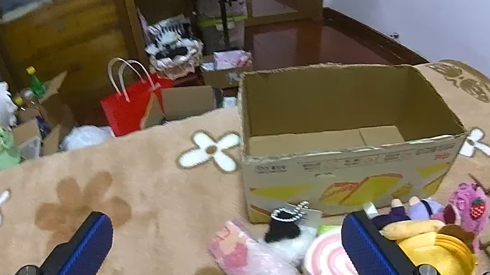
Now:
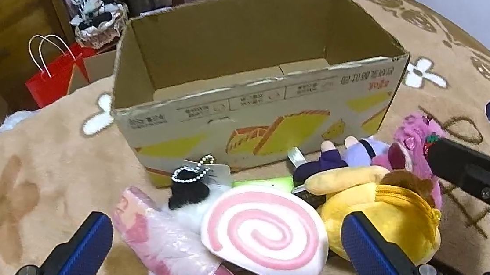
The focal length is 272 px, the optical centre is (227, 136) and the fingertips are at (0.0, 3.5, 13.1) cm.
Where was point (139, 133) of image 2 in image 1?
[260, 177]
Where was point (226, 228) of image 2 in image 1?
[326, 261]
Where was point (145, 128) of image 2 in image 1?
[267, 174]
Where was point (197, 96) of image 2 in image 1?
[316, 155]
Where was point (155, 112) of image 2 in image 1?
[280, 163]
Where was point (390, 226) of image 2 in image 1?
[442, 265]
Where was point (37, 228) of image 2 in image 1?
[126, 242]
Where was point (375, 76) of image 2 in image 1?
[441, 149]
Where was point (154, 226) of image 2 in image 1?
[254, 254]
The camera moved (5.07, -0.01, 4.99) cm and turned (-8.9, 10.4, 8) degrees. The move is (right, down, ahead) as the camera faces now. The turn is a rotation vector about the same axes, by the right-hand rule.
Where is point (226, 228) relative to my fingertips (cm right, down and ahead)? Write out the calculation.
In image 1: (326, 261)
Lens distortion: too large to triangulate
Estimated depth ≈ 15.4 cm
Right of the camera ≈ 0.0 cm
Down from the camera ≈ 5.5 cm
From the fingertips = (right, down, depth) - fingertips = (0.0, 5.5, 15.4) - (0.0, 3.5, 13.1) = (0.0, 2.0, 2.3) cm
If I closed now, would that point be between the fingertips? no
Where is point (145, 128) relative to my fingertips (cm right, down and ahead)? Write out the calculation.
In image 1: (267, 174)
Lens distortion: small
Corrected for the turn = (267, 174) rotated by (8.9, -10.4, -8) degrees = (219, 129)
Parallax in x = 219 - 145 = 74 px
Pixels from centre = 219 - 227 = -8 px
Depth = (focal length × move right - pixels from centre × move ahead) / parallax = (272 × 5.07 - (-8) × 4.99) / 74 = (1379.04 - (-39.92)) / 74 = 1418.96 / 74 = 19.2 cm
Right of the camera ≈ -6.0 cm
Down from the camera ≈ -0.5 cm
From the fingertips = (right, down, depth) - fingertips = (-6.0, -0.5, 19.2) - (0.0, 3.5, 13.1) = (-6.0, -4.0, 6.1) cm
If I closed now, would that point be between the fingertips? no
